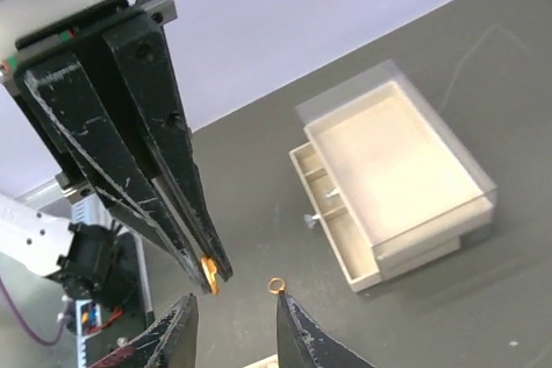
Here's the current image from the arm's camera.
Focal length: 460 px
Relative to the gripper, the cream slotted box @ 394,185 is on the right.
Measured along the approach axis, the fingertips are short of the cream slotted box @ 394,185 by 32.5 centimeters.
